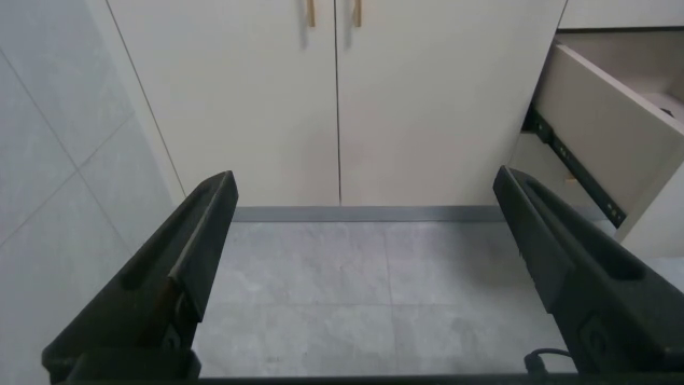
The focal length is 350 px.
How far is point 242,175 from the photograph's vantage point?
0.88 m

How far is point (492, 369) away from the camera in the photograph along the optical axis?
0.71m

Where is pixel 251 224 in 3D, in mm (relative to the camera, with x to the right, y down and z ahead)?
(-275, 98, 1055)

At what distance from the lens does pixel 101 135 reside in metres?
0.65

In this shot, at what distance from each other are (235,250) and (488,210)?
2.442 ft

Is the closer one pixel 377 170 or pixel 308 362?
pixel 308 362

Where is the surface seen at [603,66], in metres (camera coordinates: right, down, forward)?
(0.534, -0.257, 0.700)

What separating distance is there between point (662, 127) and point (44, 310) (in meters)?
0.92

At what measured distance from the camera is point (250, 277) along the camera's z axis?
0.90 meters

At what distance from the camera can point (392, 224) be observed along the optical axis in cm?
105.5

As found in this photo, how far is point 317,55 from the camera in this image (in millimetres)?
686

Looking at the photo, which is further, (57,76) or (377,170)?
(377,170)

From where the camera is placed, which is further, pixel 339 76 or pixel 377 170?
pixel 377 170

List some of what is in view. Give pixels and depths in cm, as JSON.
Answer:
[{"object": "floor", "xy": [353, 289], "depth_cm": 87.6}, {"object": "closed cabinet doors", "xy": [320, 95], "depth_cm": 74.2}]

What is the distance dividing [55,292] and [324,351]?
1.652 feet

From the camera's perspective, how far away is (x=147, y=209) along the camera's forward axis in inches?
31.40

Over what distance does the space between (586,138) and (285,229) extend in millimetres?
768

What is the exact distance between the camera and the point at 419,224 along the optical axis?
3.456 feet
